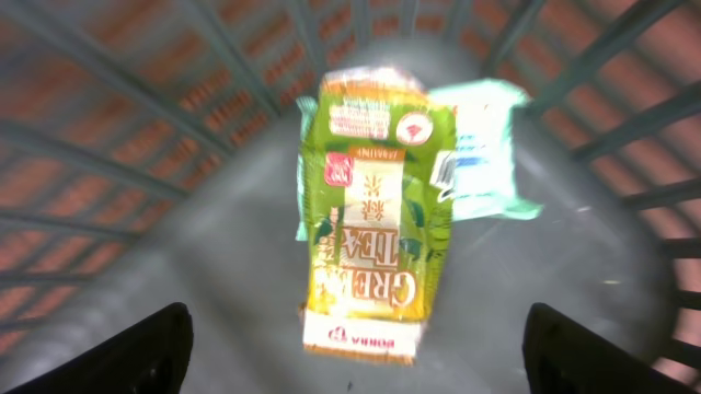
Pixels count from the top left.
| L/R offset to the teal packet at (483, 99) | right: 7.1 centimeters |
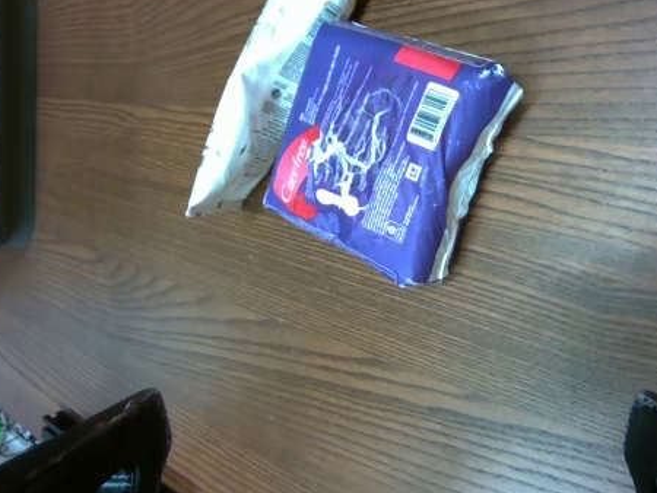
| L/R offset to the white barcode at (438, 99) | right: 2.2 centimeters |
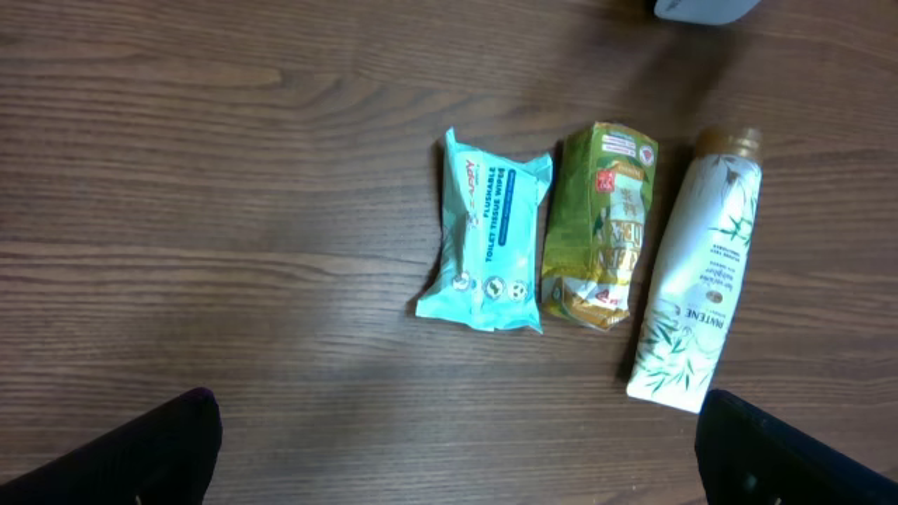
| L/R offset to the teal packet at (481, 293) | right: 2.0 centimeters |
